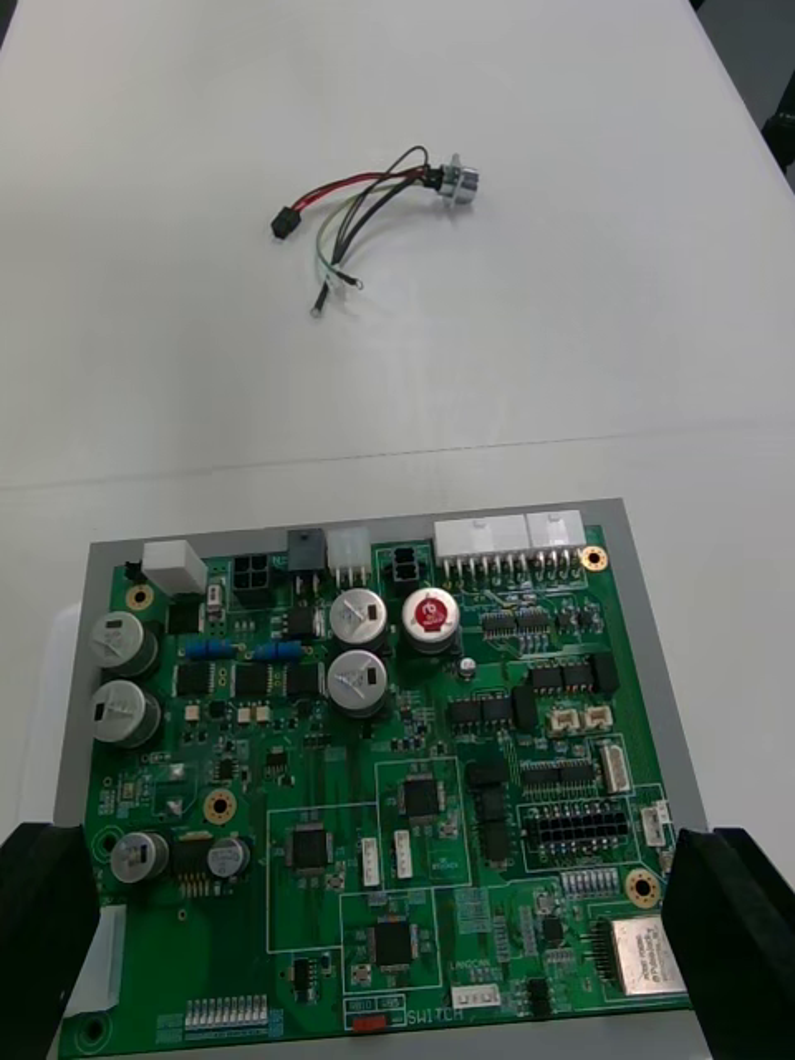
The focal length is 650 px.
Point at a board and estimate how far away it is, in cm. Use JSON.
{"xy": [522, 867], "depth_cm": 18.6}
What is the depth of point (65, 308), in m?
0.494
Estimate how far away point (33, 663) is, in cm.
36.1
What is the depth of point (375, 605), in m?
0.205
